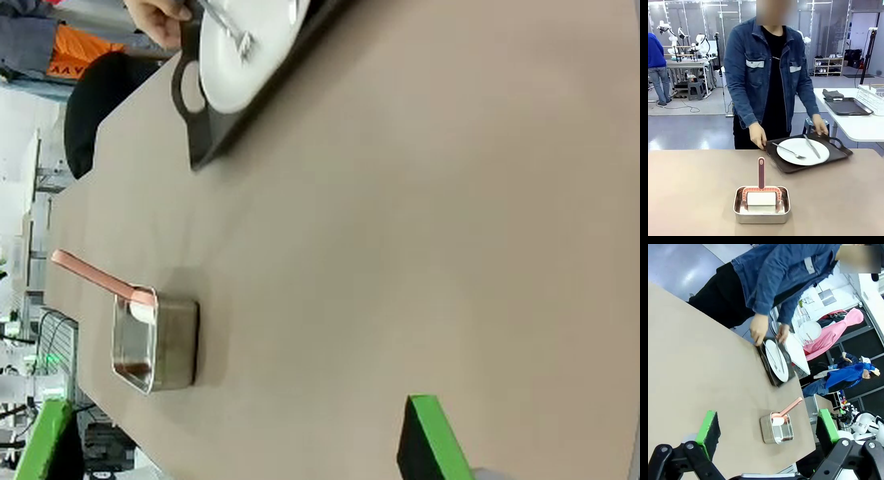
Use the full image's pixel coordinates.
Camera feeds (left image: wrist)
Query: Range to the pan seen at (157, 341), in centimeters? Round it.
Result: 61 cm
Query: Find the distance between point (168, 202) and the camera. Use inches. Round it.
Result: 31 in
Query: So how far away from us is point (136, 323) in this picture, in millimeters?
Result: 773 mm
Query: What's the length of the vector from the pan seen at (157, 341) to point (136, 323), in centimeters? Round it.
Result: 18 cm
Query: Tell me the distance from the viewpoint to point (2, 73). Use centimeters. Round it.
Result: 304 cm
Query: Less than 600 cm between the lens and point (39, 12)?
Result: yes
